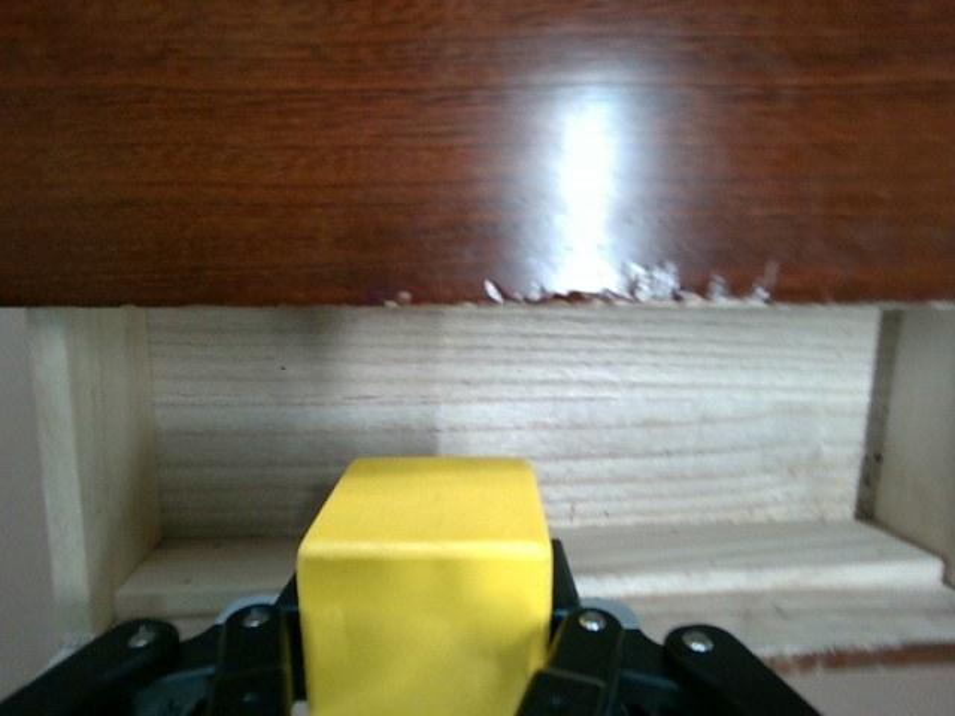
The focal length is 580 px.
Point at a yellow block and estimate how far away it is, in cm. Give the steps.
Location: (426, 560)
Edge pixels: (299, 586), (551, 586)
Apparent span = 551 - 299 = 252 px
Physical span ≈ 5.1 cm
Distance from the camera = focal length · physical span / apparent span = 580 · 5.1 / 252 = 11.7 cm
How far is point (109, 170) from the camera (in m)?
0.131
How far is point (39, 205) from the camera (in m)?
0.131
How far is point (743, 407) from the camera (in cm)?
25.2
